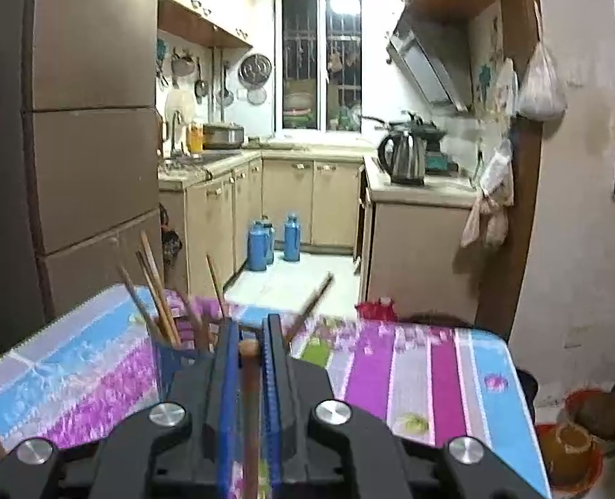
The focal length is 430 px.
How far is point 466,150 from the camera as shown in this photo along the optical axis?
2.236 m

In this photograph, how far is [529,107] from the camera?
4.016 ft

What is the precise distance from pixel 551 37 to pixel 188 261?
1784 millimetres

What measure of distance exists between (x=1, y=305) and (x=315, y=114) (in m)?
3.090

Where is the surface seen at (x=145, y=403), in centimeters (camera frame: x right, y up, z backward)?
(-20.5, -20.4, -50.4)

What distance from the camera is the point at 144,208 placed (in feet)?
4.322

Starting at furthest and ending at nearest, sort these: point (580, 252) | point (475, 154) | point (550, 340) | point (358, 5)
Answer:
1. point (358, 5)
2. point (475, 154)
3. point (550, 340)
4. point (580, 252)

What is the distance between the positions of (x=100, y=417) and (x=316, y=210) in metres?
2.860

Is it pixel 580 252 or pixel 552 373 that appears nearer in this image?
pixel 580 252

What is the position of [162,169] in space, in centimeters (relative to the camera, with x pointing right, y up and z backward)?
(-71.9, 39.9, -203.1)

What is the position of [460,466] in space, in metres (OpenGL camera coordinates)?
(0.029, -0.039, -0.067)

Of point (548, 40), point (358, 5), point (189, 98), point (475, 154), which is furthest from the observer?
point (358, 5)

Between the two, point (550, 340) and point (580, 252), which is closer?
point (580, 252)

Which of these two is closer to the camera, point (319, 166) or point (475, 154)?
point (475, 154)

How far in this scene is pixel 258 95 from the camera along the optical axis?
11.340 feet

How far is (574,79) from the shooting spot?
1.211 meters

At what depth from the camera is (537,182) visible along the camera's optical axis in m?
1.329

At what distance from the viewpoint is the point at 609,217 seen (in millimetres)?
1342

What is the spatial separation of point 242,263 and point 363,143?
4.646ft

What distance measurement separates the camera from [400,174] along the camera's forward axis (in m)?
1.811

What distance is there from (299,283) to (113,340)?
2198 mm

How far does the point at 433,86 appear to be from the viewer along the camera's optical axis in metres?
2.410

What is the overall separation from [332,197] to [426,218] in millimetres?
1546
